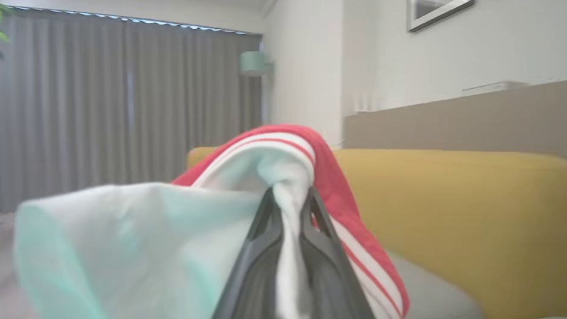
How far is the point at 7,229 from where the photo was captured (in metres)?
2.324

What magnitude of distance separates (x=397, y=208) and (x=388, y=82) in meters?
1.158

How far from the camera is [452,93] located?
145.6cm

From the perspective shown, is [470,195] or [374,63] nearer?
[470,195]

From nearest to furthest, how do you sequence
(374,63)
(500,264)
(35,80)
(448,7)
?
(500,264) → (448,7) → (374,63) → (35,80)

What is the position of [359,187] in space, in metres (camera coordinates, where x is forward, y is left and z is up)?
(1.202, -0.316, -0.118)

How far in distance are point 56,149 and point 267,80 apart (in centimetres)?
238.8

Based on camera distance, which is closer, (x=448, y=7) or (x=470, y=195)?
(x=470, y=195)

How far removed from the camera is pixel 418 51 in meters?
1.675

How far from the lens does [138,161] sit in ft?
10.894

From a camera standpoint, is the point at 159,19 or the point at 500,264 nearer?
the point at 500,264

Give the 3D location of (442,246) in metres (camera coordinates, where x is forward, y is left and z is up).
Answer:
(0.808, -0.452, -0.246)

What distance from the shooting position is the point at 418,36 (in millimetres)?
1669

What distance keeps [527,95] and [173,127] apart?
3.259 m

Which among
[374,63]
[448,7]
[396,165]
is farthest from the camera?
[374,63]

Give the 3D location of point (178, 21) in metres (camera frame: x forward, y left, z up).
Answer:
(3.358, 1.182, 1.550)

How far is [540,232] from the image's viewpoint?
2.026ft

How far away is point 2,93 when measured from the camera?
2.870 metres

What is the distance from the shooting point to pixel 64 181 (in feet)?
10.100

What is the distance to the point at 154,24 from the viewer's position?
3.319 m

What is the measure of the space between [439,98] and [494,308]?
44.98 inches

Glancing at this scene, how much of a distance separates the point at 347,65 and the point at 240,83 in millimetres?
1989

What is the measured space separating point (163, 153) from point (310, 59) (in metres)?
2.025
